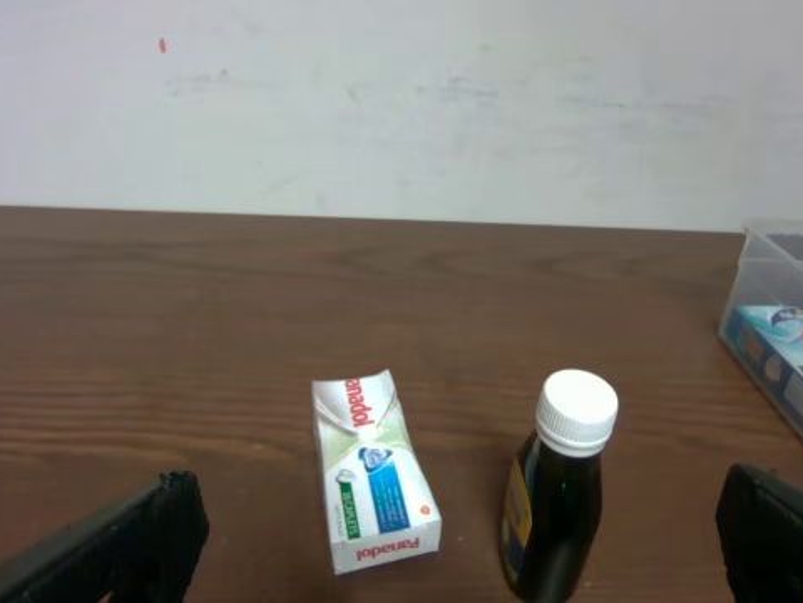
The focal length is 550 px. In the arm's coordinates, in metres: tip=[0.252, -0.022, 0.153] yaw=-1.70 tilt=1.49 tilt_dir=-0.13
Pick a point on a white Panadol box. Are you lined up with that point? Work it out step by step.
White Panadol box: at (383, 518)
Going straight down, the gripper lands: below the image
Error right in the image ≈ -0.016 m
Error up in the image ≈ 0.098 m
Image right, in the arm's axes = (cos(yaw), sin(yaw)) = (cos(-1.70), sin(-1.70)) = (-0.129, -0.992)
Image up, in the arm's axes = (-sin(yaw), cos(yaw)) = (0.992, -0.129)
Move = error right × image right + error up × image up = -0.016 × (-0.129, -0.992) + 0.098 × (0.992, -0.129) = (0.099, 0.003) m
New position = tip + move = (0.252, -0.022) + (0.099, 0.003) = (0.351, -0.019) m
Length of the move = √(0.099² + 0.003²) = 0.099 m
Lined up (within 0.02 m)? 0.099 ≥ 0.02, so no
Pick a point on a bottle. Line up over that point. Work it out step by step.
Bottle: at (551, 518)
Going straight down, the gripper lands: below the image
Error right in the image ≈ 0.053 m
Error up in the image ≈ 0.081 m
Image right, in the arm's axes = (cos(yaw), sin(yaw)) = (cos(-1.70), sin(-1.70)) = (-0.129, -0.992)
Image up, in the arm's axes = (-sin(yaw), cos(yaw)) = (0.992, -0.129)
Move = error right × image right + error up × image up = 0.053 × (-0.129, -0.992) + 0.081 × (0.992, -0.129) = (0.074, -0.063) m
New position = tip + move = (0.252, -0.022) + (0.074, -0.063) = (0.326, -0.085) m
Length of the move = √(0.074² + (-0.063)²) = 0.097 m
Lined up before moving (within 0.02 m)? 0.097 ≥ 0.02, so no
